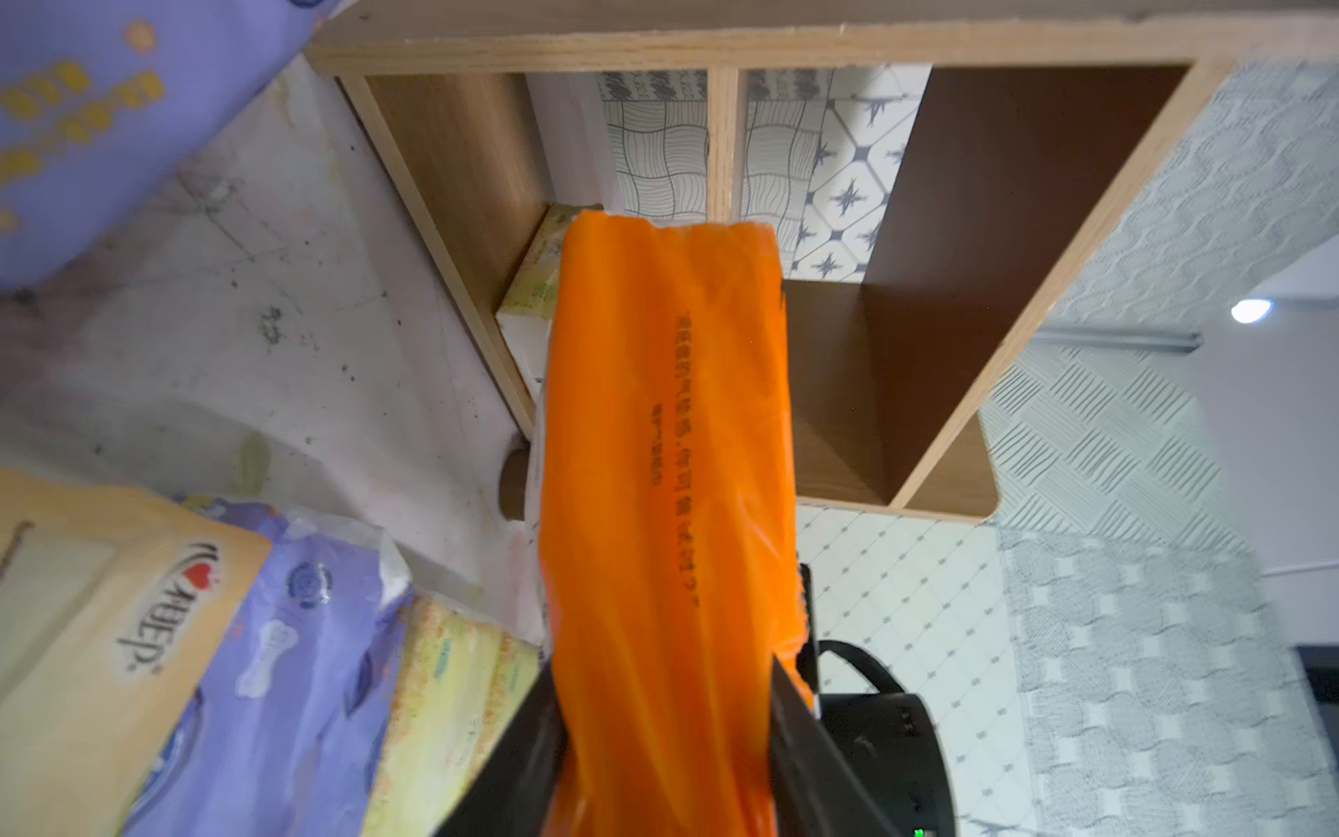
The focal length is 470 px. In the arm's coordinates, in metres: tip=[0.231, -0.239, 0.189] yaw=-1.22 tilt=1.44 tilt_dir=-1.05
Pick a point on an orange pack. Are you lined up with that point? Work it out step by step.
Orange pack: pixel (667, 510)
Spot straight below the gripper: (157, 618)
Gap right in the picture ~ 0.001 m
Gap up in the picture ~ 0.035 m
Picture right, in the arm's axes = (cos(yaw), sin(yaw)) = (cos(-1.22), sin(-1.22)) = (0.344, -0.939)
Picture up, in the arm's axes = (-sin(yaw), cos(yaw)) = (0.939, 0.344)
Move = gap right * picture right + gap up * picture up = 0.001 * (0.344, -0.939) + 0.035 * (0.939, 0.344) = (0.033, 0.011) m
Goal = tip + move = (0.231, -0.239) + (0.033, 0.011) = (0.264, -0.228) m
Length of the move = sqrt(0.033**2 + 0.011**2) = 0.035 m
Lined up (within 0.02 m)? 0.035 >= 0.02, so no
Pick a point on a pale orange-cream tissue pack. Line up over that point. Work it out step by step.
Pale orange-cream tissue pack: pixel (127, 579)
Spot straight below the gripper: (157, 618)
Gap right in the picture ~ -0.002 m
Gap up in the picture ~ 0.012 m
Picture right, in the arm's axes = (cos(yaw), sin(yaw)) = (cos(-1.22), sin(-1.22)) = (0.344, -0.939)
Picture up, in the arm's axes = (-sin(yaw), cos(yaw)) = (0.939, 0.344)
Move = gap right * picture right + gap up * picture up = -0.002 * (0.344, -0.939) + 0.012 * (0.939, 0.344) = (0.011, 0.006) m
Goal = tip + move = (0.231, -0.239) + (0.011, 0.006) = (0.242, -0.233) m
Length of the move = sqrt(0.011**2 + 0.006**2) = 0.013 m
Lined up before the move (within 0.02 m)? 0.013 < 0.02, so yes
